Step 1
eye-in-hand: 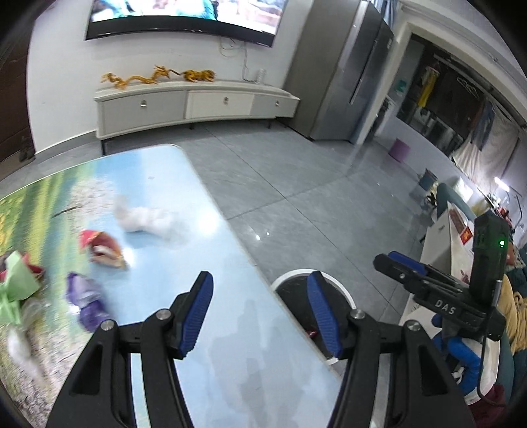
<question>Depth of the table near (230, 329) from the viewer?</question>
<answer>17.4 centimetres.</answer>
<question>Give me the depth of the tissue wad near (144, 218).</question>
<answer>20.5 centimetres.</answer>
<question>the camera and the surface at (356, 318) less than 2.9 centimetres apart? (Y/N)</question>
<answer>N.</answer>
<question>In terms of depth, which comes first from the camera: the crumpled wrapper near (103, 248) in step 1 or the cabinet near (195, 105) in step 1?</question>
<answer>The crumpled wrapper.</answer>
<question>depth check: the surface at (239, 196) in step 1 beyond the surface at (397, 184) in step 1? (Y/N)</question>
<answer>N.</answer>
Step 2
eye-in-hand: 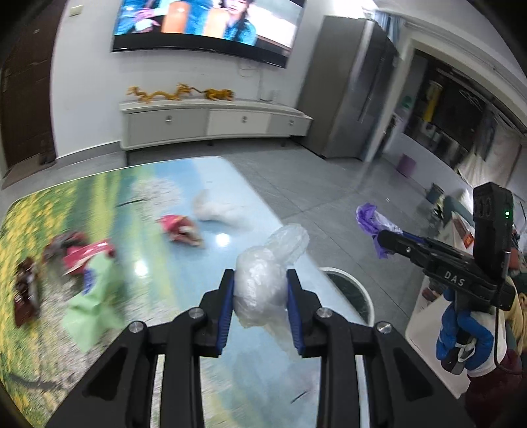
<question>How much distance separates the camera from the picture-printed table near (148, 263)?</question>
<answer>22.2 centimetres.</answer>
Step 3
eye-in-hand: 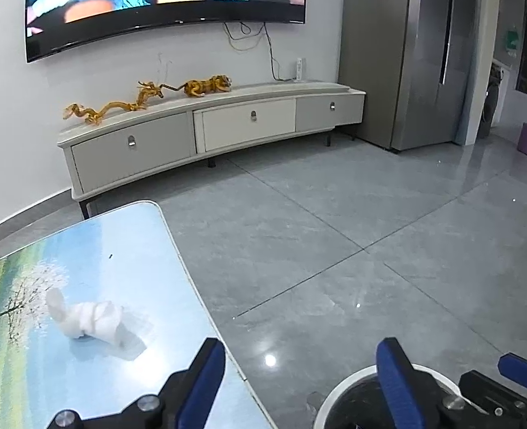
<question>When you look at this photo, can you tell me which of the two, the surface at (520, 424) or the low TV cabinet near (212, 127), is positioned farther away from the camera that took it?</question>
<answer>The low TV cabinet near (212, 127).</answer>
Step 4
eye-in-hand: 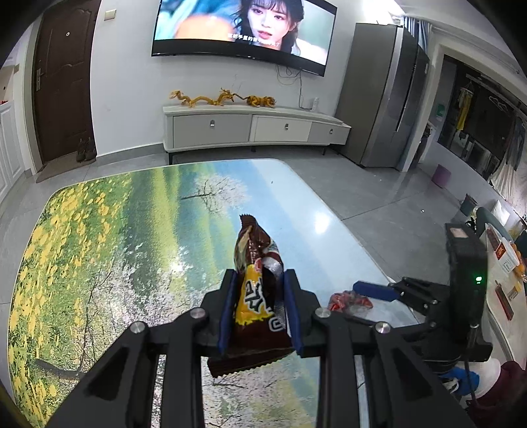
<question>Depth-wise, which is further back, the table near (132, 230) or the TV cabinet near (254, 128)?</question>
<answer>The TV cabinet.</answer>
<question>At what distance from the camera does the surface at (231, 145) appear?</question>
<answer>143.9 centimetres.</answer>
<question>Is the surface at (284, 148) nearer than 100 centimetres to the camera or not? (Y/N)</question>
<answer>N.</answer>
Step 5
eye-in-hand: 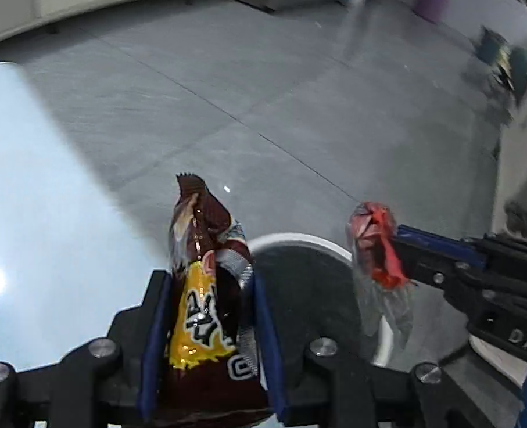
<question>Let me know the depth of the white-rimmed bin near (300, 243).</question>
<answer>49.5 centimetres.</answer>
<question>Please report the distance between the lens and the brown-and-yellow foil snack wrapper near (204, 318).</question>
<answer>9.1 centimetres.</answer>
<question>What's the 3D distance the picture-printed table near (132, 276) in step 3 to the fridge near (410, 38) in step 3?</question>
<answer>192.1 centimetres.</answer>
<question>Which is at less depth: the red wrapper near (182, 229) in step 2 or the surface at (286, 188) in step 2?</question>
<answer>The red wrapper near (182, 229) in step 2.</answer>
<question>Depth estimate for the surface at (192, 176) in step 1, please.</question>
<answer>30.9 centimetres.</answer>
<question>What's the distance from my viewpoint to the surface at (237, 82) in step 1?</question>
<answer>145.2 centimetres.</answer>
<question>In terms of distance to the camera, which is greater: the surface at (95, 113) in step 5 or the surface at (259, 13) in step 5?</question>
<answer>The surface at (259, 13) in step 5.</answer>
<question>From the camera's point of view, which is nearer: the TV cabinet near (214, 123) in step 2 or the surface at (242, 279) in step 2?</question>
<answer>The surface at (242, 279) in step 2.</answer>
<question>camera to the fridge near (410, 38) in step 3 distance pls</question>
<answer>146.9 centimetres.</answer>
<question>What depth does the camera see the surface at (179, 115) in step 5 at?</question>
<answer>102.3 centimetres.</answer>
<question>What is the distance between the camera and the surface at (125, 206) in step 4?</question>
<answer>28.5 centimetres.</answer>
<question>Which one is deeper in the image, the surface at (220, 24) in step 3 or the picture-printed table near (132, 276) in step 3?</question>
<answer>The surface at (220, 24) in step 3.</answer>
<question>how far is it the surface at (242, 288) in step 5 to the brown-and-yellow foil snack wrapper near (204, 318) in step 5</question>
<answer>2.2 centimetres.</answer>
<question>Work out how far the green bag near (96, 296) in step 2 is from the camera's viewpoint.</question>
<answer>13.9 centimetres.</answer>
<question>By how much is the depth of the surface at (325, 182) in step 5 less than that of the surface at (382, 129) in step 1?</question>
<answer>204.0 centimetres.</answer>
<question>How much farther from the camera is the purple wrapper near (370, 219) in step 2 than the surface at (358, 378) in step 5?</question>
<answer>12.4 centimetres.</answer>
